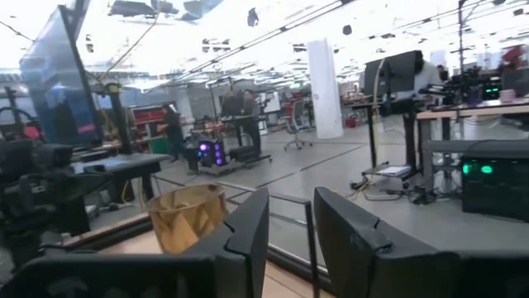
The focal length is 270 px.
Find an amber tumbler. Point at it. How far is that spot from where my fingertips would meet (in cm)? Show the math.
Where the fingertips would meet: pixel (291, 196), depth ≈ 10.9 cm
Amber tumbler: pixel (188, 209), depth ≈ 28.5 cm
Forward = object depth - fingertip depth = 28.5 - 10.9 = 17.6 cm
Right of the fingertips ≈ -9.2 cm
Down from the fingertips ≈ 4.5 cm
Distance = sqrt(forward^2 + right^2 + down^2) = sqrt(17.6^2 + (-9.2)^2 + 4.5^2) = 20.4 cm
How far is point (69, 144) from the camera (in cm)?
96.8
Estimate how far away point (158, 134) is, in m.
4.780
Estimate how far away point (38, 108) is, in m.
1.101
